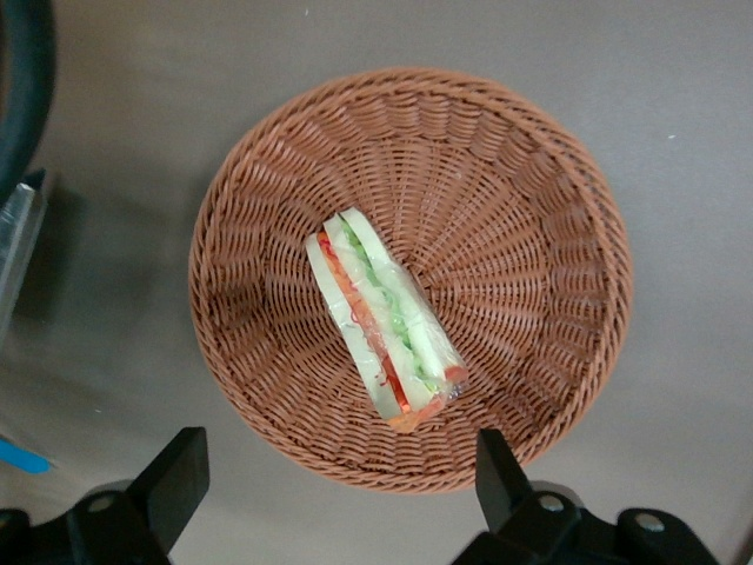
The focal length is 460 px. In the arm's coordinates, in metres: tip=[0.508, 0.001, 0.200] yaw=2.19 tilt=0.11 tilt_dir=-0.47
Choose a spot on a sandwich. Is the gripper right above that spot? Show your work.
Sandwich: pixel (384, 333)
Spot straight below the gripper: (374, 345)
Error right in the picture ≈ 0.005 m
Error up in the picture ≈ 0.006 m
Picture right, in the arm's axes = (cos(yaw), sin(yaw)) = (cos(2.19), sin(2.19)) = (-0.580, 0.814)
Picture up, in the arm's axes = (-sin(yaw), cos(yaw)) = (-0.814, -0.580)
Move = error right * picture right + error up * picture up = 0.005 * (-0.580, 0.814) + 0.006 * (-0.814, -0.580) = (-0.008, 0.001) m
Goal = tip + move = (0.508, 0.001) + (-0.008, 0.001) = (0.500, 0.002) m
Distance to move = sqrt((-0.008)^2 + 0.001^2) = 0.008 m
Lined up (within 0.02 m)? 0.008 < 0.02, so yes
